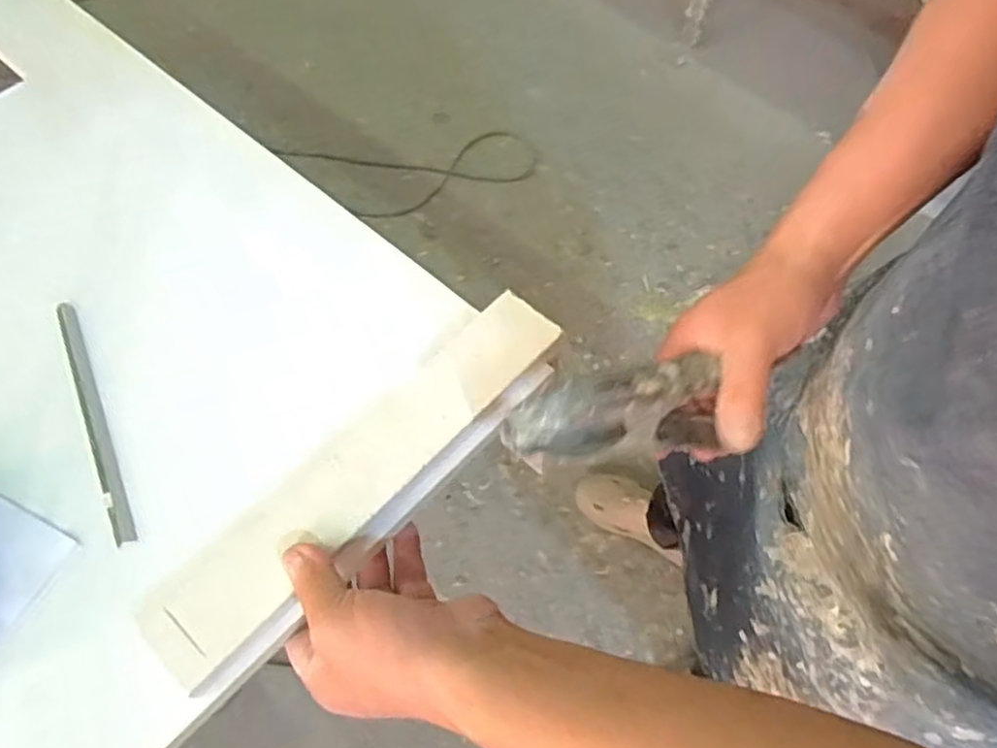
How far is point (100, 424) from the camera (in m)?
0.44
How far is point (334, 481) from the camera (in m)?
0.41
